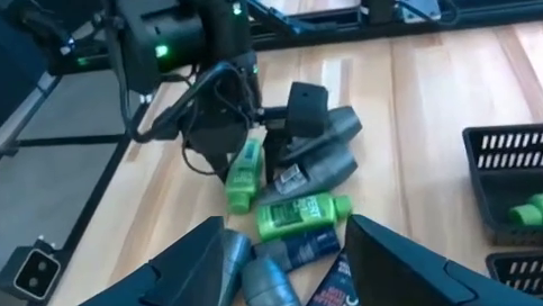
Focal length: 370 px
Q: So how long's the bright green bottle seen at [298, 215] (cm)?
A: 9.5 cm
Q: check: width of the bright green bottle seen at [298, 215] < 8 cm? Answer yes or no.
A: yes
